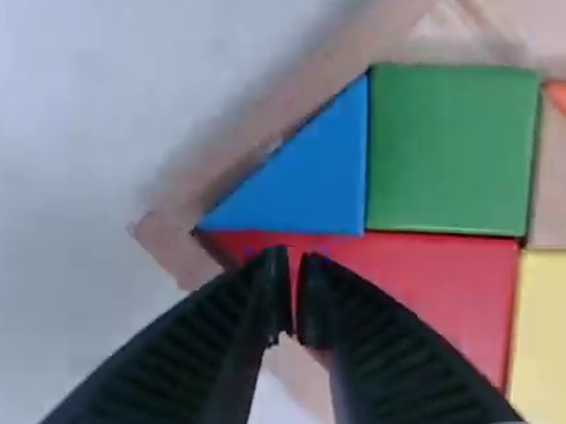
How far is the square wooden tray @ (292, 111) to the green square @ (452, 147)?
[1] 0.034 m
[2] 0.081 m
[3] 0.052 m
[4] 0.125 m

[1]

Give the 3D distance separating point (251, 128) and the light blue triangle @ (306, 175).
[1] 0.015 m
[2] 0.028 m

[1]

What depth does the camera see the light blue triangle @ (306, 175) at?
[1] 0.128 m
[2] 0.201 m

[1]

